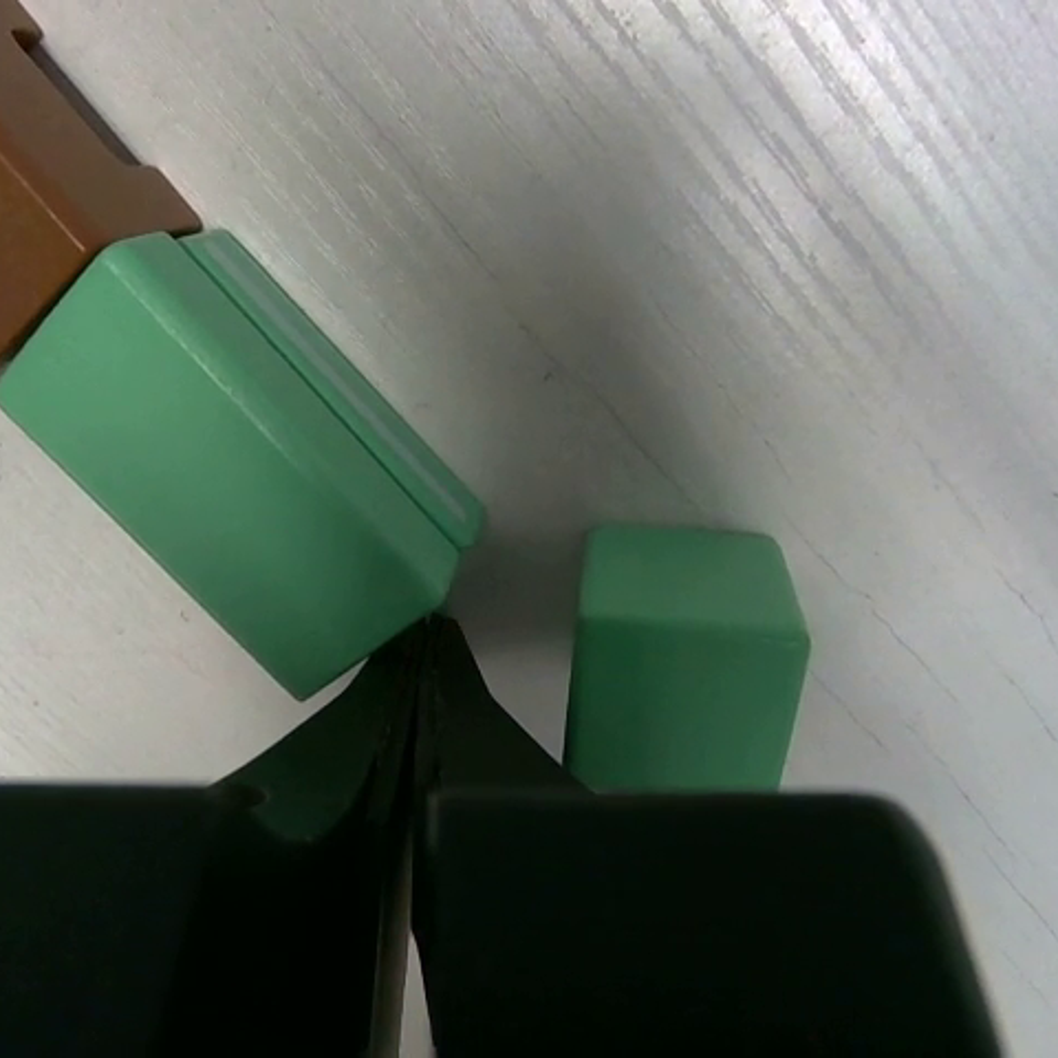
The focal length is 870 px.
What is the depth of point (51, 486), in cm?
15.1
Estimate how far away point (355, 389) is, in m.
0.128
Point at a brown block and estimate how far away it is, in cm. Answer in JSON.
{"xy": [36, 192], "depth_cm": 10.0}
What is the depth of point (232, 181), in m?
0.124
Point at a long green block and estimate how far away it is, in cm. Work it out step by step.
Position in the image: (693, 638)
Endpoints: (575, 653), (803, 673)
Span in pixels = √((803 - 575)² + (673 - 653)²) = 229 px
True span ≈ 2.9 cm
Distance from the camera = focal length · true span / span in pixels = 870 · 2.9 / 229 = 11.0 cm
